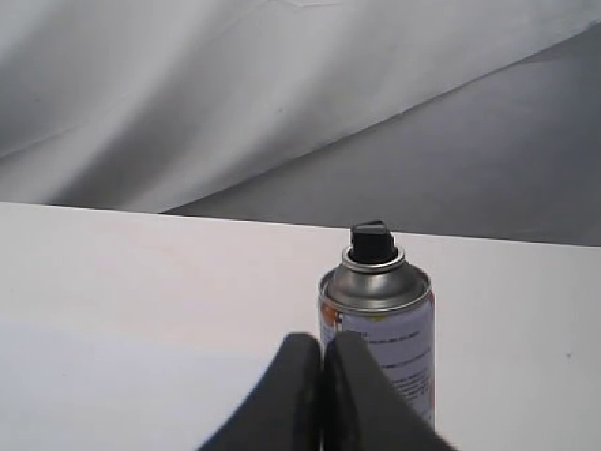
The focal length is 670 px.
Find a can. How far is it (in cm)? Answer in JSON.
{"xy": [378, 297], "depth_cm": 32.3}
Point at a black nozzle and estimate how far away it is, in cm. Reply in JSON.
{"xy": [372, 241], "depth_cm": 33.4}
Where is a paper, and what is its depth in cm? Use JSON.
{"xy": [27, 433], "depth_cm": 45.3}
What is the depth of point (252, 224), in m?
0.775
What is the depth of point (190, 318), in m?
0.585
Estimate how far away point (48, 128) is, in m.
1.078
